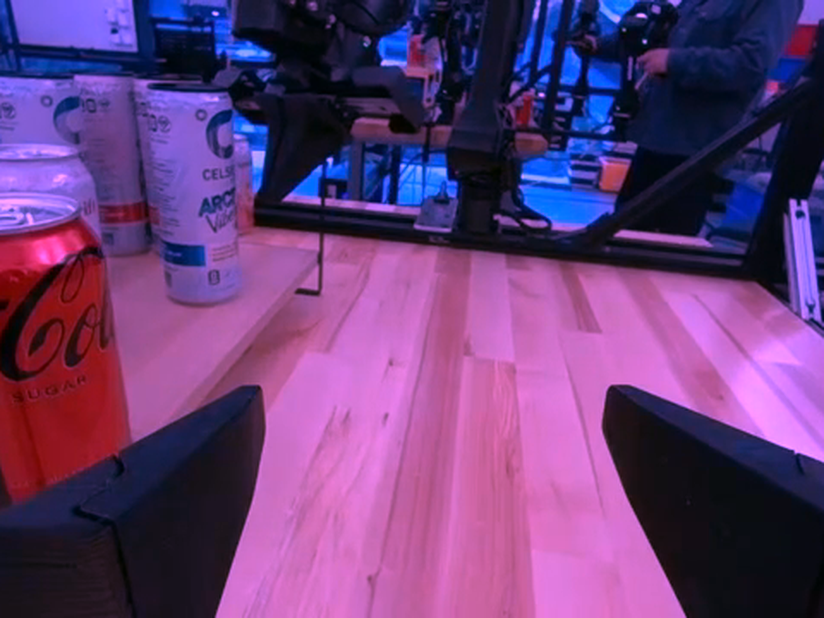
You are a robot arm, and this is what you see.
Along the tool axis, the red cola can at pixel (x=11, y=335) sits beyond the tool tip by 83 mm.
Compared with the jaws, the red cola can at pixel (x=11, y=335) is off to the left.
